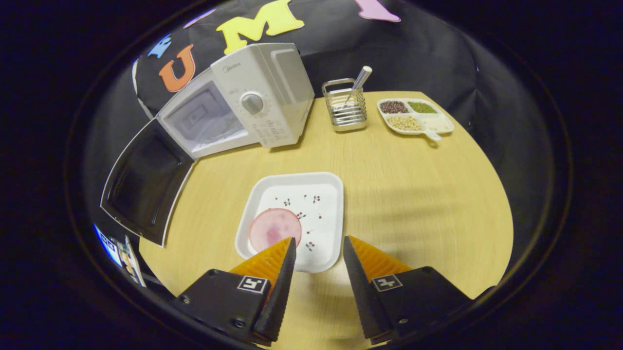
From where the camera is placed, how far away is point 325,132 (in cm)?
31.8

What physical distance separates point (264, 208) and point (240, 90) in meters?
0.219

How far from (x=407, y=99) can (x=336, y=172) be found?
0.310 m

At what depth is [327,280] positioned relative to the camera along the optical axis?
5.57 inches

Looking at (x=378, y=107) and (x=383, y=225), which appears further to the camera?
(x=378, y=107)

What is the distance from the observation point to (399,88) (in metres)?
0.440

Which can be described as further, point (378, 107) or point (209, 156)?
point (209, 156)

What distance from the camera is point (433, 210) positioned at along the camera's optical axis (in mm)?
155

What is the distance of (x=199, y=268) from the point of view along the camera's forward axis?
0.177 meters

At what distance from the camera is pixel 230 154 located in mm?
372

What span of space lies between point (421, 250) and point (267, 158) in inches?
12.66

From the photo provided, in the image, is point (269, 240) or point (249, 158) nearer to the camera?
point (269, 240)

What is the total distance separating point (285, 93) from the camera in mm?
242

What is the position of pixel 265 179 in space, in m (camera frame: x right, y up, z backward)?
(-0.079, 0.000, -0.242)

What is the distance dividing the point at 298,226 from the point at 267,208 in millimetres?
61

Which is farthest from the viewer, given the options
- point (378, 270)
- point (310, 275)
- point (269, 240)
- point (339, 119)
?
point (339, 119)

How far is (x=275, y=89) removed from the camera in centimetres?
20.6

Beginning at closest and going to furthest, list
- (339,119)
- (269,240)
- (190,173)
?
1. (269,240)
2. (339,119)
3. (190,173)

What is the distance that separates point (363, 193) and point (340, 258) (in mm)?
103

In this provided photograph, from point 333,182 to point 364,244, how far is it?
0.115 meters

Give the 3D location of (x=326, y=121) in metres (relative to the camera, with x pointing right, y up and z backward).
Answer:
(0.032, 0.155, -0.346)

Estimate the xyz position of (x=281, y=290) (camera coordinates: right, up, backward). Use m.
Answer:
(-0.019, -0.076, -0.068)

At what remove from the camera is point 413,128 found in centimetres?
23.7
